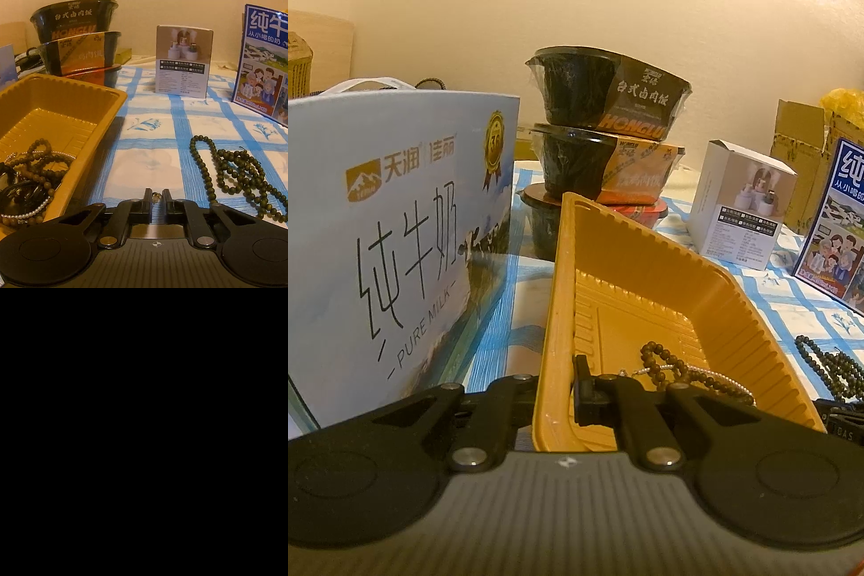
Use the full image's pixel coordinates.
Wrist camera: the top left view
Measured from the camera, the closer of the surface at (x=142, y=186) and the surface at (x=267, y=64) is the surface at (x=142, y=186).
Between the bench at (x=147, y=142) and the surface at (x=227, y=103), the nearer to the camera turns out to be the bench at (x=147, y=142).
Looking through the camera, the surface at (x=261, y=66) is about 288 millimeters away.
